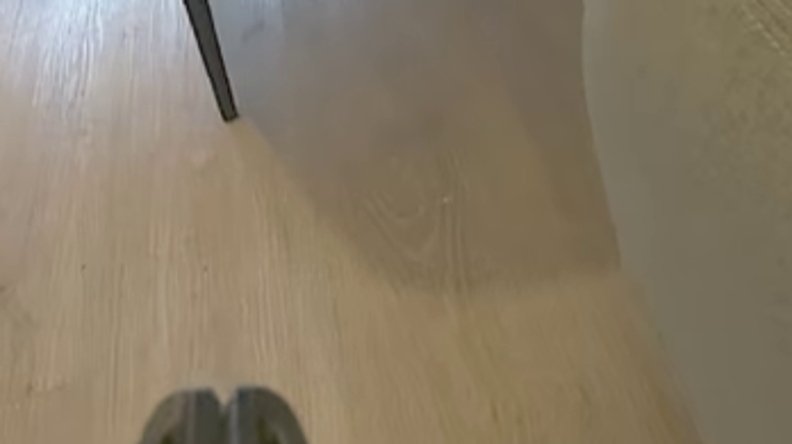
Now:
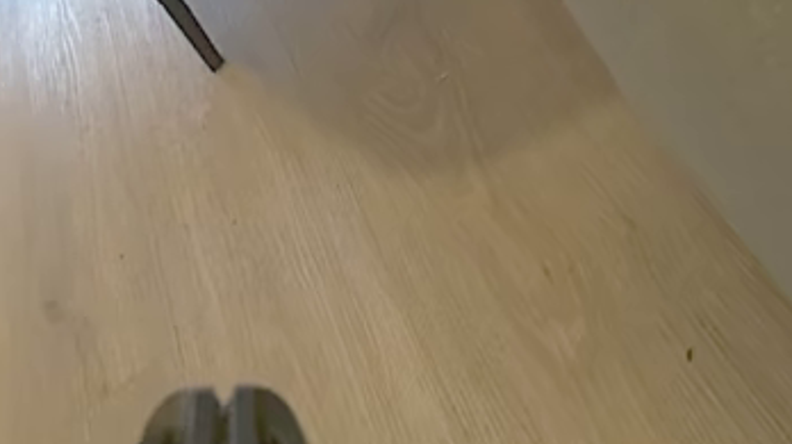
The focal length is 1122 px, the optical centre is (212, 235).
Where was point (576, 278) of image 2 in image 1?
[521, 429]
